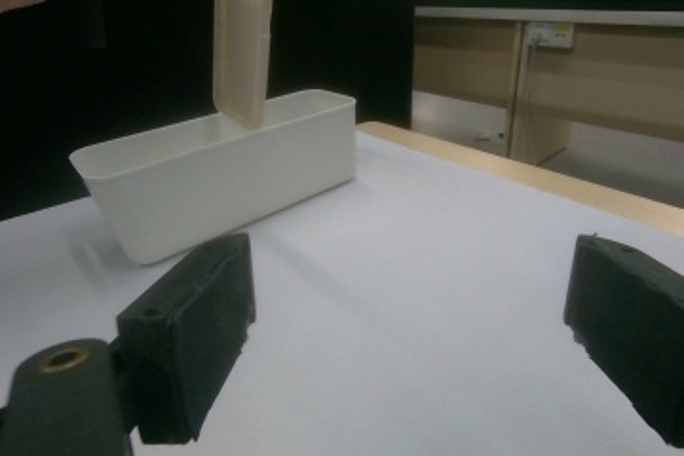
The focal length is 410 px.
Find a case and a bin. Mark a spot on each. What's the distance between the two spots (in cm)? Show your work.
Case: pixel (244, 57), depth ≈ 39.5 cm
Bin: pixel (217, 187), depth ≈ 38.3 cm
Gap in the image plane ≈ 12.7 cm
Depth gap = 39.5 − 38.3 = 1.2 cm
Straight-line distance = √(gap in the image plane² + depth gap²) = √(12.7² + 1.2²) = 12.8 cm
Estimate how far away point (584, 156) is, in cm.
205.8
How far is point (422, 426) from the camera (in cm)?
22.9
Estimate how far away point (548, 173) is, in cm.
50.9
